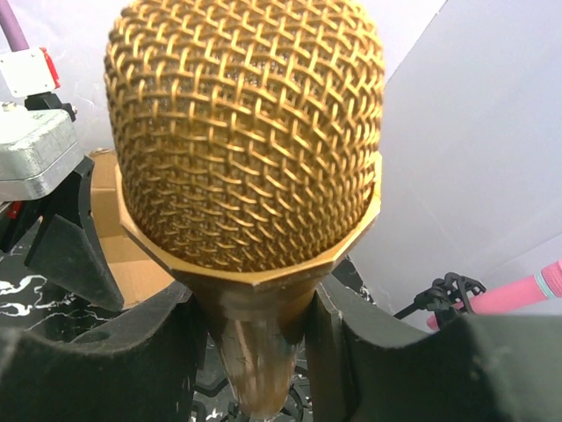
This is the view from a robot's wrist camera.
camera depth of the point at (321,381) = 9 cm
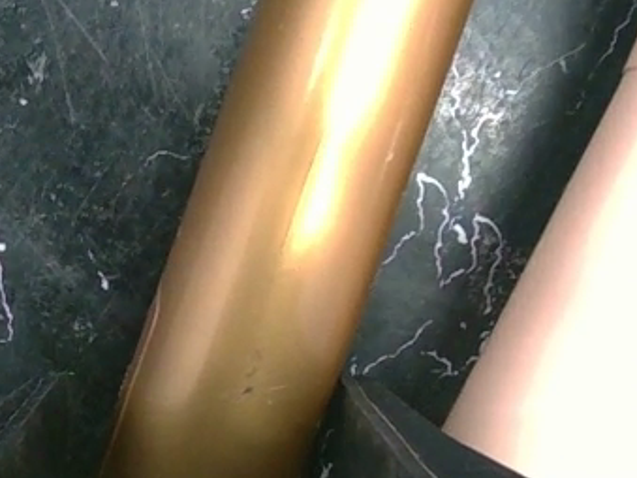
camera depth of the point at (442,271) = 16 cm
